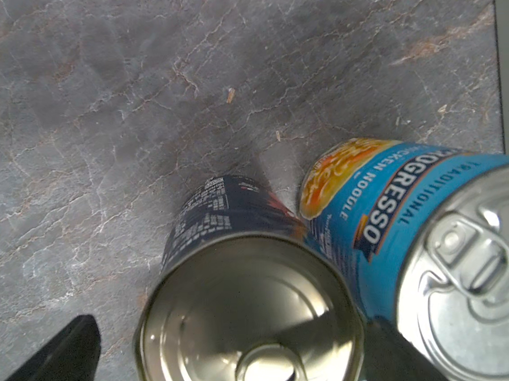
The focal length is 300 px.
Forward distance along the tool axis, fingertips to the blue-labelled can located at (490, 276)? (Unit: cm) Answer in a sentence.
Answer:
The along-axis distance from the fingertips to the blue-labelled can located at (490, 276) works out to 0.9 cm.
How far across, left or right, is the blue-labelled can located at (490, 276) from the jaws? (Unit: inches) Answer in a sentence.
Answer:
Laterally, the blue-labelled can located at (490, 276) lies away from the gripper tips by 3.4 in right.
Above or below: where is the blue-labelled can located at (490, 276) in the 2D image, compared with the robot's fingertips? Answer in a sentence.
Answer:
The blue-labelled can located at (490, 276) appears above the robot's fingertips in the 2D image.
